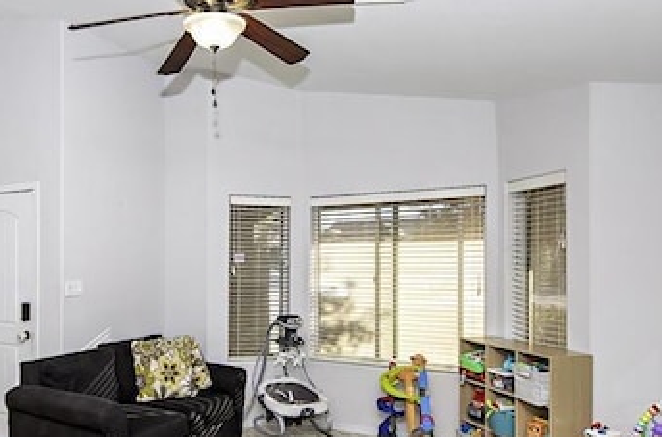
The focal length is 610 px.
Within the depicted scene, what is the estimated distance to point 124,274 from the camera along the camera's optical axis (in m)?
4.94

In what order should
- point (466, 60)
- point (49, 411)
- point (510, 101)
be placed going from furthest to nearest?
point (510, 101), point (466, 60), point (49, 411)

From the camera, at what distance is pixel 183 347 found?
4.67 metres

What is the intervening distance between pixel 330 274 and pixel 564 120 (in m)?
2.29

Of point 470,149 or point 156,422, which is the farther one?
point 470,149

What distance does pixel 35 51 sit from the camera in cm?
450

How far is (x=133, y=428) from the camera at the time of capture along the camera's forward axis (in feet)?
11.8

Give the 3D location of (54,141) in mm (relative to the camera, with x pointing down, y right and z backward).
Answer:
(-565, -2045, -4402)

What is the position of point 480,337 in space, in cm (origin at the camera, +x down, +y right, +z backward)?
(94, 114, -484)

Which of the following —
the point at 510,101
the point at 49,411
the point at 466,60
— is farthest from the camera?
the point at 510,101

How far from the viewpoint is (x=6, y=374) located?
14.5 feet

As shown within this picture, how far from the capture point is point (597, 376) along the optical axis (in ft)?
13.6

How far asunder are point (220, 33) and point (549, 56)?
7.11 feet

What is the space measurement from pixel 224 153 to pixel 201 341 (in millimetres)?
1698

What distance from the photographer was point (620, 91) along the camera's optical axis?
437 cm

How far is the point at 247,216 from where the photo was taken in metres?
5.57

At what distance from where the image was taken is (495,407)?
4441mm

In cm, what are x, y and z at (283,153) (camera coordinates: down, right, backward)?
(-58, -45, -566)

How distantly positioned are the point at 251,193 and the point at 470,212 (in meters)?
1.90

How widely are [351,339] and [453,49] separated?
265cm

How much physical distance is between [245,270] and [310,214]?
800 mm

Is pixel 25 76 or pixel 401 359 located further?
pixel 401 359
